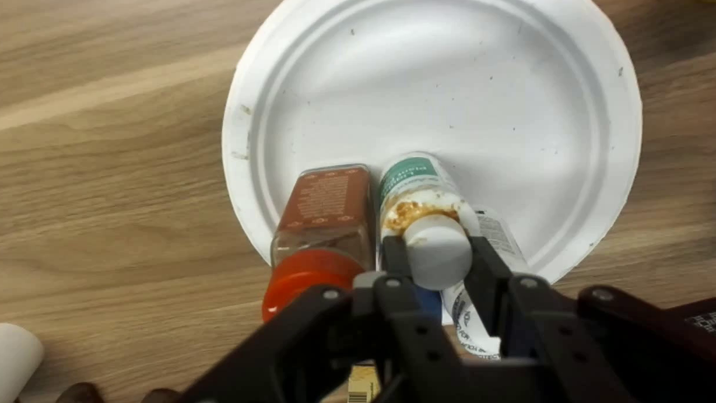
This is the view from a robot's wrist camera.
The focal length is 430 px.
Operator: From where the camera is, is the plate located at (439, 98) the more distant one compared to pixel (128, 255)? True or false?
Robot: false
Operator: Say whether pixel (525, 41) sits closer to the lens than pixel (344, 240) does. True or false?
Robot: false
Operator: Nearer to camera: pixel (276, 168), or the red-capped bottle located at (323, 237)?
Robot: the red-capped bottle located at (323, 237)
